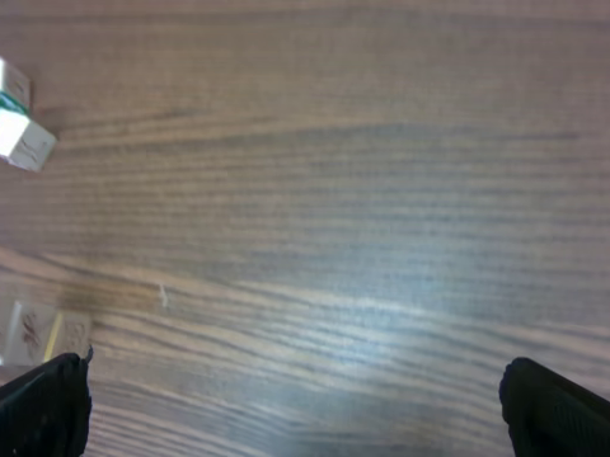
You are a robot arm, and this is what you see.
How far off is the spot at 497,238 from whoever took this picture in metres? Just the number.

0.239

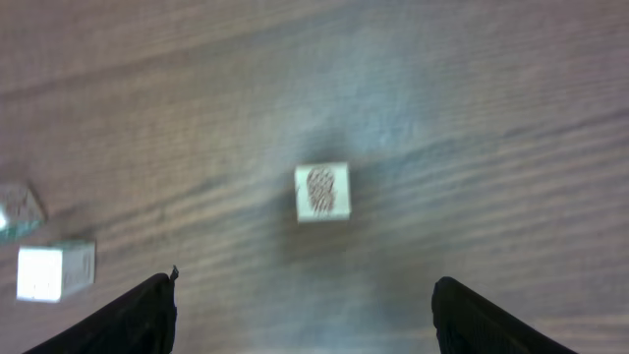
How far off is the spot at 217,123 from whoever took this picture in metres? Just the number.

0.219

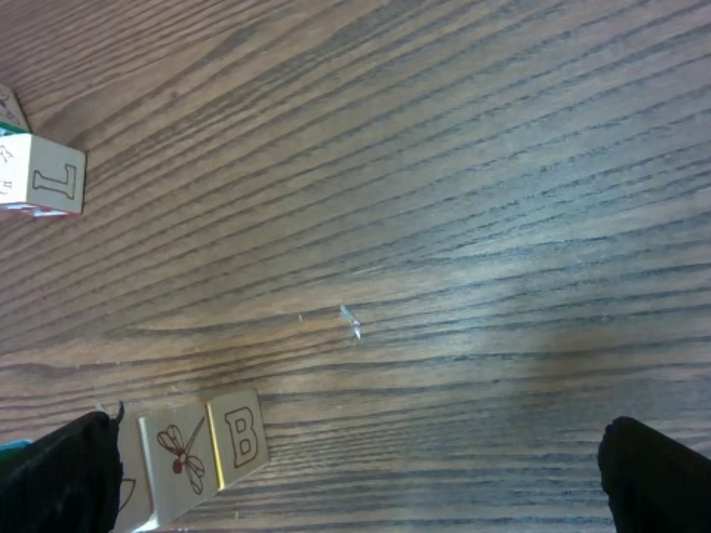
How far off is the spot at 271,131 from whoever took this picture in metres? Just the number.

0.203

